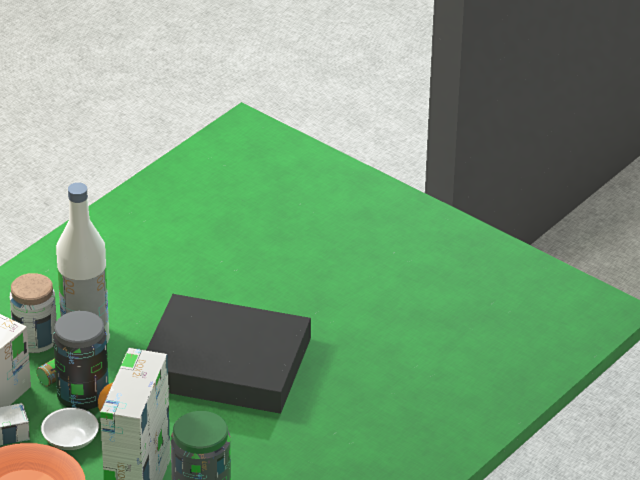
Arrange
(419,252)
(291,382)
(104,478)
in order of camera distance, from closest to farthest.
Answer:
(104,478), (291,382), (419,252)

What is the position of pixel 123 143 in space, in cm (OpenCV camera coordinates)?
(-42.8, -21.0, 579.1)

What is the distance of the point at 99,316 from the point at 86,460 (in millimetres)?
268

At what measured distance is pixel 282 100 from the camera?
19.438 ft

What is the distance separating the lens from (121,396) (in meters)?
3.83

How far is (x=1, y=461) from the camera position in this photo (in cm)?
401.4

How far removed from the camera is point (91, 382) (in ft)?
13.41

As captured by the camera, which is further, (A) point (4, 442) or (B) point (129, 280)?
(B) point (129, 280)

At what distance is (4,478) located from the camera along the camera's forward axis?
399.9 centimetres

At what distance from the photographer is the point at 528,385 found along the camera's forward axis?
13.732 ft

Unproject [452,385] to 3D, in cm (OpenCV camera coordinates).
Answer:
(20.9, 22.9, 418.3)

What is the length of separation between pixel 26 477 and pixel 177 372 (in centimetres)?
29.7

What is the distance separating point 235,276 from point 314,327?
183mm

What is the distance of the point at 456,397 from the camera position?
416.1cm

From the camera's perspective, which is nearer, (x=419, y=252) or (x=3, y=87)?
(x=419, y=252)

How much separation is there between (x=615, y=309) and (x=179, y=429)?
2.722 ft

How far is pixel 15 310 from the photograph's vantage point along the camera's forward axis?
164.59 inches

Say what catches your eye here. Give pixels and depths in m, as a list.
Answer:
- bottle [82, 261]: 4.116 m
- bowl [70, 428]: 4.087 m
